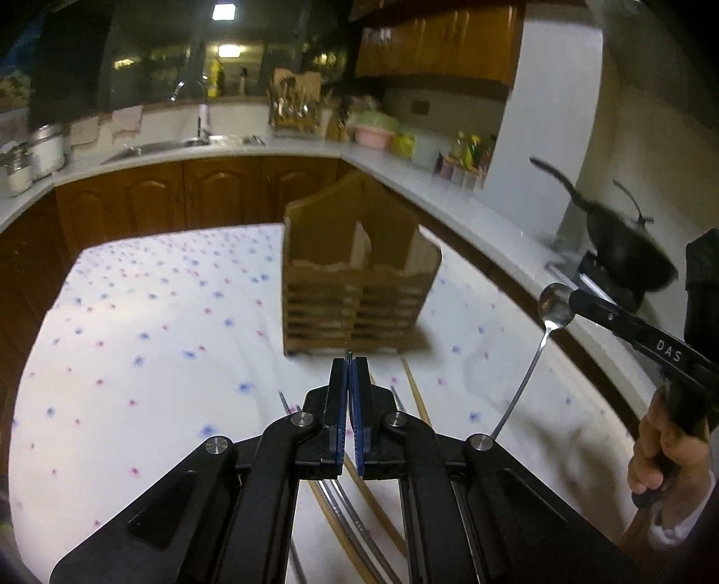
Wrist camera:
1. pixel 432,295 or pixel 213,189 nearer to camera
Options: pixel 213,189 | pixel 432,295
pixel 432,295
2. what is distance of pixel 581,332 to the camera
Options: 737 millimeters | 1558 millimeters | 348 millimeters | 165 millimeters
348 millimeters
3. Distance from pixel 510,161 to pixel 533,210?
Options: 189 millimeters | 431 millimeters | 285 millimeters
189 millimeters
